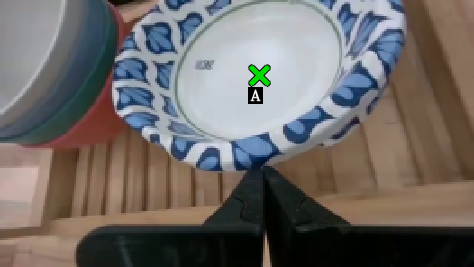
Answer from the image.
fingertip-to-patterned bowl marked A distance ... 8.2cm
